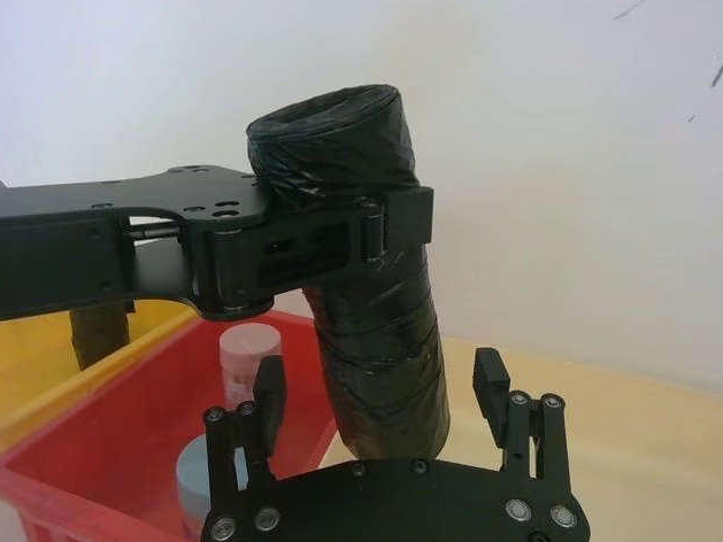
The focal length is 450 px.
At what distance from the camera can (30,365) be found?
44.5 centimetres

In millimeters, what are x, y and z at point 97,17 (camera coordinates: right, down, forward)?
(-303, -291, 513)

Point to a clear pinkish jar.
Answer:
(248,349)

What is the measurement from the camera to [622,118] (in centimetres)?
36.1

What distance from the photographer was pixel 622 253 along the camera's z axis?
15.73 inches

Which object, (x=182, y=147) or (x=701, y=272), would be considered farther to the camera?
(x=182, y=147)

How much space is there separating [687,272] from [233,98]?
46.6cm

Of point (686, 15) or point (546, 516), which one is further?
point (686, 15)

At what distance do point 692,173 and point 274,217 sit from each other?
0.38 m

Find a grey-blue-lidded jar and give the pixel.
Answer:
(202,482)

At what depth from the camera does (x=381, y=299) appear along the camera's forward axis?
0.14m

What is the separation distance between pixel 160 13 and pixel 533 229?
17.67 inches

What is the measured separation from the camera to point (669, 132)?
35.2 centimetres

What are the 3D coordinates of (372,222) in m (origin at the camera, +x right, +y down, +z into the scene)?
(0.003, -0.014, 0.126)

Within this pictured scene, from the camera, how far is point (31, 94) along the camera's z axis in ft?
1.93

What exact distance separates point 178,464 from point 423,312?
0.583 ft

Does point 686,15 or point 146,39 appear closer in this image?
point 686,15

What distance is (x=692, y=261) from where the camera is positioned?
0.38 metres

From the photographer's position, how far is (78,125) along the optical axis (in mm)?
575
